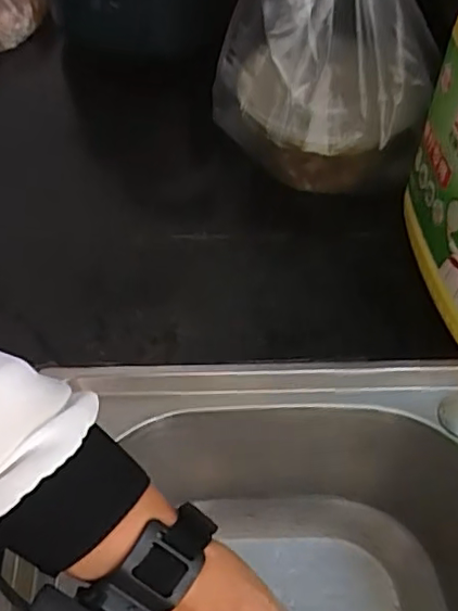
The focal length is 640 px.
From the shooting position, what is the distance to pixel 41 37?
0.795 m

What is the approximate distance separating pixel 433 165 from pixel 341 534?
34.2 cm

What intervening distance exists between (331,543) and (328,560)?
0.017 meters

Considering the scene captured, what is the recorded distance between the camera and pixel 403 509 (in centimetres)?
56.1

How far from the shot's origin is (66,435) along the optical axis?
30.9 centimetres

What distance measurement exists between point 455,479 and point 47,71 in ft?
2.174

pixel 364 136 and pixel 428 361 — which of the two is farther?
pixel 364 136

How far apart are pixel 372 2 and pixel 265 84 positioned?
10.9 cm

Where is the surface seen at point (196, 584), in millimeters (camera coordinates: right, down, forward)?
(-16, 144, 319)

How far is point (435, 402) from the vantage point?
504 millimetres

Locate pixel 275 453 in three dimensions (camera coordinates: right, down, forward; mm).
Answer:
(40, 131, 554)

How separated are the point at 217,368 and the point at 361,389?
11.5cm

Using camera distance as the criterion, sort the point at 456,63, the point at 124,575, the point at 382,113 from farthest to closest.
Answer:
the point at 382,113 → the point at 456,63 → the point at 124,575

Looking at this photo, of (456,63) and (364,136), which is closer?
(456,63)

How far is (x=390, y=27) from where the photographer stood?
0.530 metres

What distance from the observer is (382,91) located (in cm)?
55.7

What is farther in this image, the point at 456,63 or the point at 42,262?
the point at 42,262

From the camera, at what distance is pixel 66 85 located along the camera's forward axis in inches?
32.37

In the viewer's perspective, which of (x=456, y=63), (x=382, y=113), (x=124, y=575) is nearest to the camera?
(x=124, y=575)

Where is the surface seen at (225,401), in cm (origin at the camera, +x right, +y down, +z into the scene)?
(-0.3, 7.7, 50.6)

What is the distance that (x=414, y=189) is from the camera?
1.813ft

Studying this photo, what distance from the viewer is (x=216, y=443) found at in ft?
1.743

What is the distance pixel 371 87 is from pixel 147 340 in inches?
11.33
